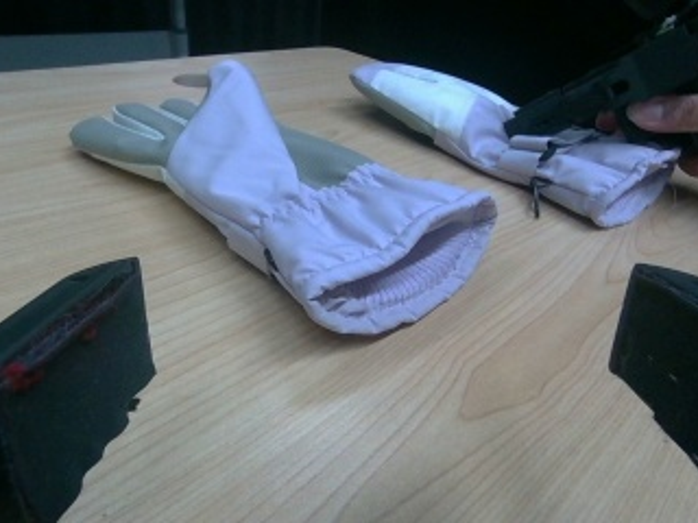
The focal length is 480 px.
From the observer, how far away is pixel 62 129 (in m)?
0.319

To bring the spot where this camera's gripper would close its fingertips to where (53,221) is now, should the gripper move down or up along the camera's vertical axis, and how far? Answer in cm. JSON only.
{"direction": "up", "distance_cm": 2.7}

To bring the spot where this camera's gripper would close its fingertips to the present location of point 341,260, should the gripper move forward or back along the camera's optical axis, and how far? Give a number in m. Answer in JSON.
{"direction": "forward", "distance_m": 0.060}

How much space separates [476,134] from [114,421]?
0.319 meters

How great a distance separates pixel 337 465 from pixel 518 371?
8.2 cm

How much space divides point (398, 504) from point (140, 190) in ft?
0.702

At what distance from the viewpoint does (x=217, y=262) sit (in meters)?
0.216

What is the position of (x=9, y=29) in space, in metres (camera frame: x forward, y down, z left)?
(0.971, -0.490, 0.715)

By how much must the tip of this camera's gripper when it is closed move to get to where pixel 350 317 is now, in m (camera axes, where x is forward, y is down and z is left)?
(0.060, 0.013, 0.006)

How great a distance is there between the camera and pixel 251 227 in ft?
0.642

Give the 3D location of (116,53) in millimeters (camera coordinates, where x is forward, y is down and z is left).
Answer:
(1006, -451, 503)

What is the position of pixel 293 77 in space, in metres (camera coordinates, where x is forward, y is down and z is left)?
(0.494, -0.193, 0.059)

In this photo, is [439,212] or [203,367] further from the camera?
[439,212]

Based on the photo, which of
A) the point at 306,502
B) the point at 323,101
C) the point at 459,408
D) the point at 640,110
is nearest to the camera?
the point at 306,502

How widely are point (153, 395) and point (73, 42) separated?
108.2 cm

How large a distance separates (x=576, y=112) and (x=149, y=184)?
271mm

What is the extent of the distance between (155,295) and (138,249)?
0.036 meters

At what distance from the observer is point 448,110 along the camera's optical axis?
348 mm

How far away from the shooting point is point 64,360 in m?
0.062

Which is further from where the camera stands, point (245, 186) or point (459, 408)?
point (245, 186)

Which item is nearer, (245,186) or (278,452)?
(278,452)

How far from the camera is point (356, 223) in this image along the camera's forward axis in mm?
195

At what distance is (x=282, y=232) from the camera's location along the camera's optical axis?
18.6 cm

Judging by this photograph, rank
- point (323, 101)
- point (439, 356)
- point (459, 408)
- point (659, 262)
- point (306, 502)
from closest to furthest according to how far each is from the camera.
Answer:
point (306, 502)
point (459, 408)
point (439, 356)
point (659, 262)
point (323, 101)

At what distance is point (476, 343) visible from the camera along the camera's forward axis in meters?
0.193

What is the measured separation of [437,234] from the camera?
210mm

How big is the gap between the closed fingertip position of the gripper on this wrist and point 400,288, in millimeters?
84
